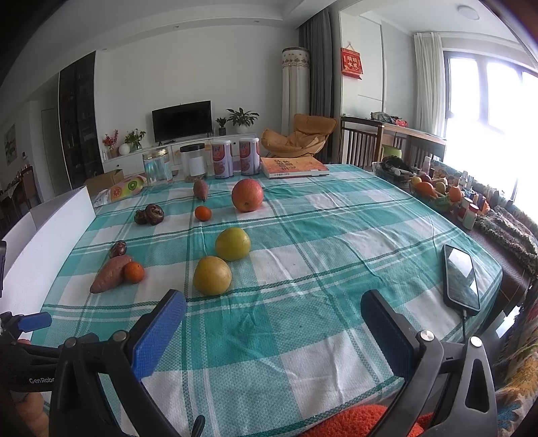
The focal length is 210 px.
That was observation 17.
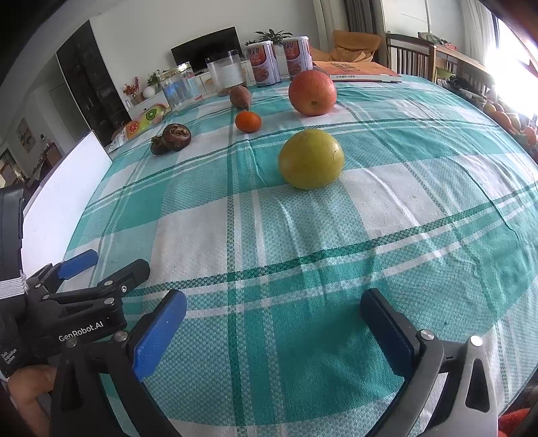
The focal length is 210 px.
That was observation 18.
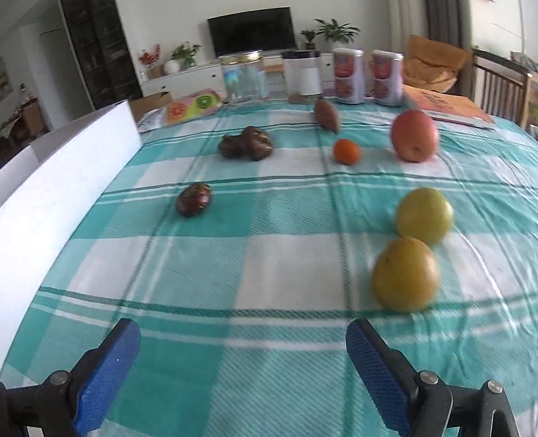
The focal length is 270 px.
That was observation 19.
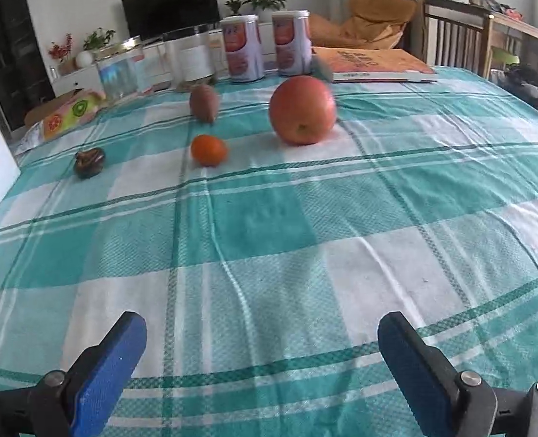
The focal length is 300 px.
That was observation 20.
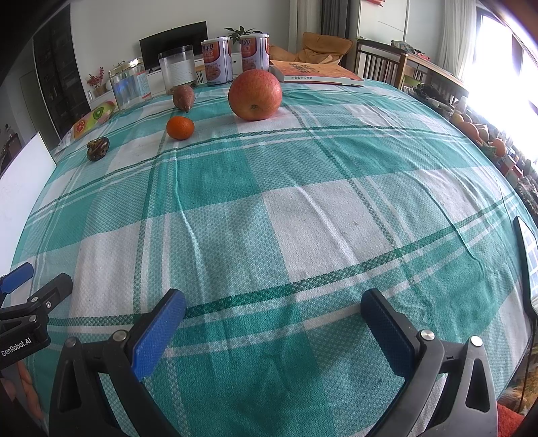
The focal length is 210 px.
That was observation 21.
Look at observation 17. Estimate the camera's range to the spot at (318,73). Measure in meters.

2.07 m

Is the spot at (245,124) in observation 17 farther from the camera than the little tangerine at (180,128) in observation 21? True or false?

true

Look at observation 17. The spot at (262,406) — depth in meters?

0.13 m

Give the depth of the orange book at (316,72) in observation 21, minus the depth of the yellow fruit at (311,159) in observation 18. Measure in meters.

0.22 m

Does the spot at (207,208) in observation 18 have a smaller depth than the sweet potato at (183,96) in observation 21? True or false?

true

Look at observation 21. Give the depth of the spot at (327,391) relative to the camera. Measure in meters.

0.08 m

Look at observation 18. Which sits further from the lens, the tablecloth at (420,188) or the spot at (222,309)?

the tablecloth at (420,188)

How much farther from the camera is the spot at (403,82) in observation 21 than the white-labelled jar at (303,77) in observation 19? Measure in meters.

0.70 m

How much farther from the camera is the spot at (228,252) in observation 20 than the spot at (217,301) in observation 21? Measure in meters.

0.09 m

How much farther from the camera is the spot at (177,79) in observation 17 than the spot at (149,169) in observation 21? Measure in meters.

1.90 m

